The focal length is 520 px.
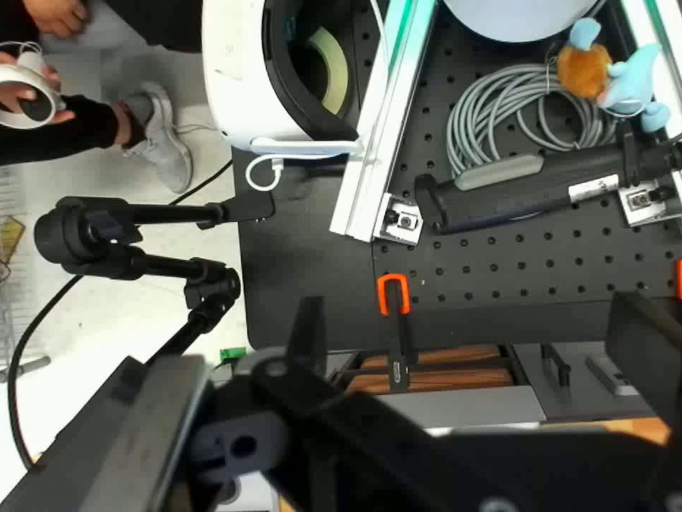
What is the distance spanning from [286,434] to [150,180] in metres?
1.547

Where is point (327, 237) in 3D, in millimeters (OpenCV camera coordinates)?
(-13, -20, 554)

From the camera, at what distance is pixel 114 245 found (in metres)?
0.438

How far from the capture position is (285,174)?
563mm

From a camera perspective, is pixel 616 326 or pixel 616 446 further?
pixel 616 326

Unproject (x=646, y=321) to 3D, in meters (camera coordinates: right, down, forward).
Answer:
(0.082, 0.018, 0.133)

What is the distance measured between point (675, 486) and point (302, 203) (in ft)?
1.660

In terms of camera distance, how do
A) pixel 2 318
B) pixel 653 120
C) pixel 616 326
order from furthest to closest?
1. pixel 2 318
2. pixel 653 120
3. pixel 616 326

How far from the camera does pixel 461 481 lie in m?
0.073

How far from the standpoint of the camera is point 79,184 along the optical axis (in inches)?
63.03

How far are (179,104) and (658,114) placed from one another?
1.347m

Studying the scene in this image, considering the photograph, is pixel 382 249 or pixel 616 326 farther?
pixel 382 249

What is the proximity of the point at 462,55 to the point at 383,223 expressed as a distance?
0.178 meters

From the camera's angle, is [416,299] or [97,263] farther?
[416,299]

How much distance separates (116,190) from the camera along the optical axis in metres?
1.570

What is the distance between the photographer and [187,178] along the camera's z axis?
5.000 feet

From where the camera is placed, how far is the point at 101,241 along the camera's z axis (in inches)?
16.83

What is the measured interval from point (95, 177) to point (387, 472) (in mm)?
1689

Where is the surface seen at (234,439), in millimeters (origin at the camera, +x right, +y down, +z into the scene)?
(-22, 39, 112)

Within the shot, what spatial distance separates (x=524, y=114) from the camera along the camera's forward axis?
0.480m

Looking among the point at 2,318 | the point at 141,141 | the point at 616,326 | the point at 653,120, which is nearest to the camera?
the point at 616,326

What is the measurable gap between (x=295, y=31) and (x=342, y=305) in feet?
0.905

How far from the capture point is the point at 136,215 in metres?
0.450
